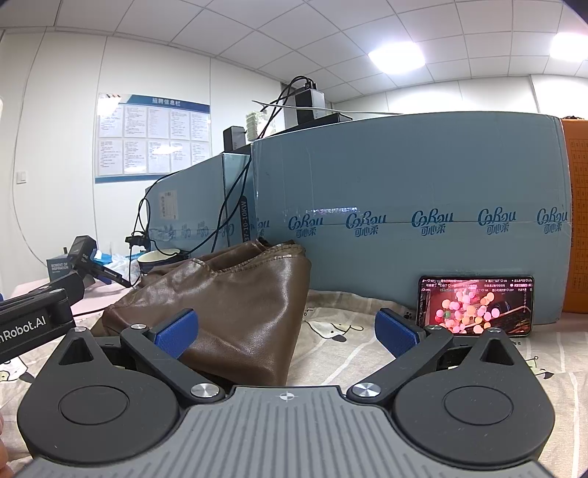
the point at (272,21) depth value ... 178.8 cm
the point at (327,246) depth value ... 37.3 cm
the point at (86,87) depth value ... 143.9 cm
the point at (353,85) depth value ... 306.8 cm
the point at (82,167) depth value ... 154.6 cm
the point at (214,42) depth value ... 201.7 cm
